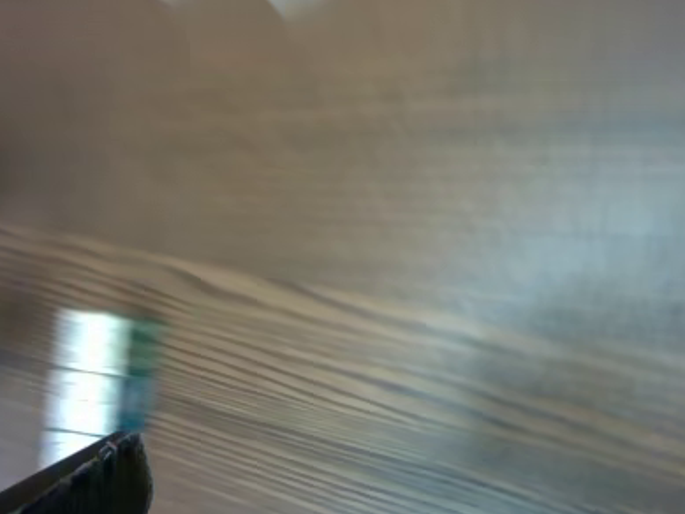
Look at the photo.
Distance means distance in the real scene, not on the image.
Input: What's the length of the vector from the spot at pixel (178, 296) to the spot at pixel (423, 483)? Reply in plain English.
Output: Around 16.8 cm, point to point.
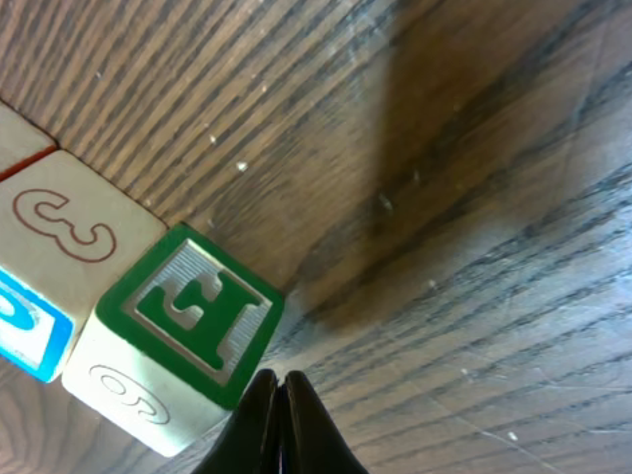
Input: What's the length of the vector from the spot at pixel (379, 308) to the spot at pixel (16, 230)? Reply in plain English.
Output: Around 7.2 cm, point to point.
